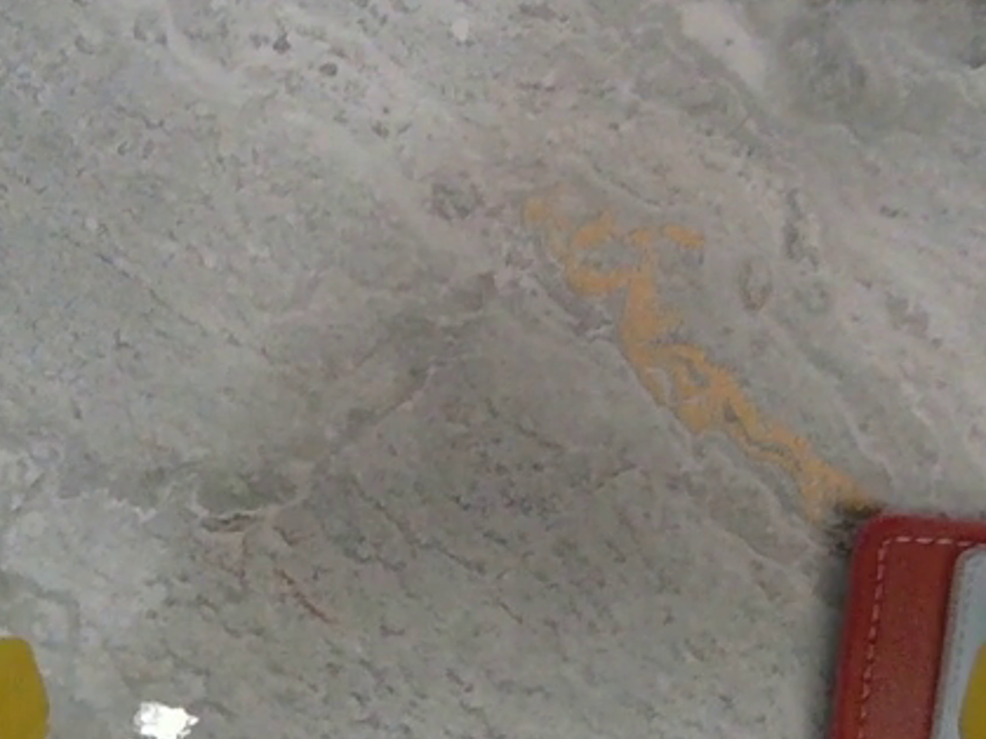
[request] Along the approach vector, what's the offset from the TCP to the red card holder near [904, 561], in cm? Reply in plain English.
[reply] Along the gripper's pointing direction, the red card holder near [904, 561] lies ahead of the fingertips by 4.3 cm.
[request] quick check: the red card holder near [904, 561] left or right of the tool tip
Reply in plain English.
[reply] For alignment with the red card holder near [904, 561], the direction of travel is right.
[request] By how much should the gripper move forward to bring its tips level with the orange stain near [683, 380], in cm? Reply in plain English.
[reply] The approach depth from the fingertips to the orange stain near [683, 380] is about 5.6 cm.
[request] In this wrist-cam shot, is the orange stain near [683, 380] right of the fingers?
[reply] yes
